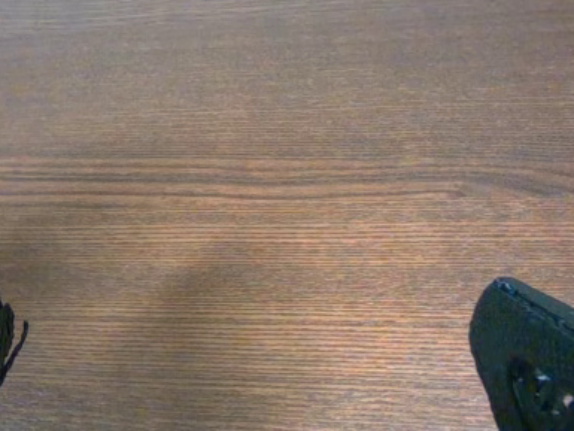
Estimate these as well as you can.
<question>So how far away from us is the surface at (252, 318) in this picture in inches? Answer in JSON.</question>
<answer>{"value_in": 9.2}</answer>
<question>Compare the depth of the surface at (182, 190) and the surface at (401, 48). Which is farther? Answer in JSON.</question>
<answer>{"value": "surface at (401, 48)"}</answer>
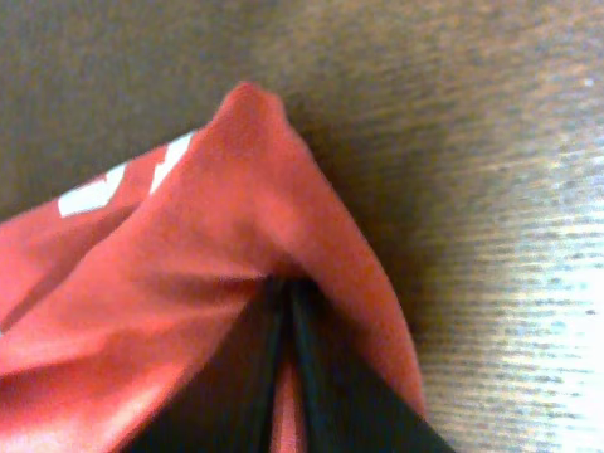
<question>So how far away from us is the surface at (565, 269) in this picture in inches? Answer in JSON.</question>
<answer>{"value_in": 3.0}</answer>
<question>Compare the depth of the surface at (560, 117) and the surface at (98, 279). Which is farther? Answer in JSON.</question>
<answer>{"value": "surface at (98, 279)"}</answer>
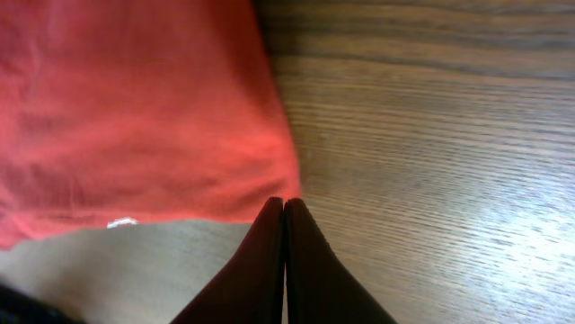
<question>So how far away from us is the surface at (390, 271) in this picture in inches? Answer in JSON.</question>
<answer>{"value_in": 6.2}</answer>
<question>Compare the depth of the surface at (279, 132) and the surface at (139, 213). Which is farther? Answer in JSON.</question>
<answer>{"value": "surface at (139, 213)"}</answer>
